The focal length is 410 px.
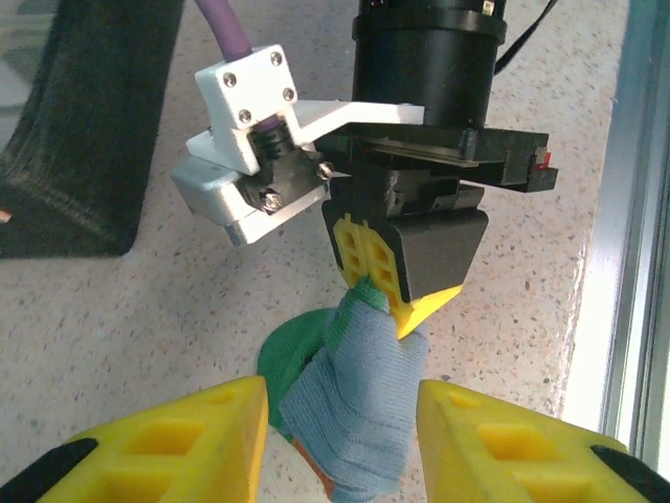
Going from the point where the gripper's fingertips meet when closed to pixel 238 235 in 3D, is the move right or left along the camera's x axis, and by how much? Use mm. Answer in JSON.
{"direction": "left", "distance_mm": 30}

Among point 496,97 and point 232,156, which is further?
point 496,97

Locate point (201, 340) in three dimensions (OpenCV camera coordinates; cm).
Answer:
(-8.5, 5.7, 25.9)

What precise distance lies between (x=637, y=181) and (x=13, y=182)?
1.200 ft

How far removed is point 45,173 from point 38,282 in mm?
121

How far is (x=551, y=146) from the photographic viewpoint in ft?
0.886

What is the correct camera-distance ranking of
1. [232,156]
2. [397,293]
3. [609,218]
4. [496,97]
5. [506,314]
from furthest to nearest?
[496,97] → [609,218] → [506,314] → [397,293] → [232,156]

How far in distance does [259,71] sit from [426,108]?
0.069 metres

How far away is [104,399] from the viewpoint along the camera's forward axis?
10.01 inches

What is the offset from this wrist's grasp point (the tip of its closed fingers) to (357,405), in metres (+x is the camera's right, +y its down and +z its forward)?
(0.009, 0.033, 0.084)

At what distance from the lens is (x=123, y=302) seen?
0.904ft

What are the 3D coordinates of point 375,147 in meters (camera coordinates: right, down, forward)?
(0.016, -0.041, 0.160)

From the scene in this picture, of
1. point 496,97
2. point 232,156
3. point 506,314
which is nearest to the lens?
point 232,156

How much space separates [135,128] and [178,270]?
0.353 feet

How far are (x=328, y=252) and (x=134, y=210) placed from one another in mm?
142

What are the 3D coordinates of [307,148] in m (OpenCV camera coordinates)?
(-0.008, -0.031, 0.124)

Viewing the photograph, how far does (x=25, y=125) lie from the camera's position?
20.2 cm

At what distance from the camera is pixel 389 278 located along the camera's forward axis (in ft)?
0.592

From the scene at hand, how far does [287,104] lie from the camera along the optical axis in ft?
0.366

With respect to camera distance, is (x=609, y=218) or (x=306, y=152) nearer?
(x=306, y=152)

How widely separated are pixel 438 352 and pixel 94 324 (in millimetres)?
225

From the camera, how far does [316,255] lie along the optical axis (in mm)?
267

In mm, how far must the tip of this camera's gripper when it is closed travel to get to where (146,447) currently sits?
41

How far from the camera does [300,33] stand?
337 mm

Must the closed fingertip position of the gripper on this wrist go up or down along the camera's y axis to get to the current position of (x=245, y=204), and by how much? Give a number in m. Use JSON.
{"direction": "up", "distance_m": 0.048}

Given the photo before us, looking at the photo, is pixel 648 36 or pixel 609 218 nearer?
pixel 609 218

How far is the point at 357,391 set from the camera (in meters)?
0.178
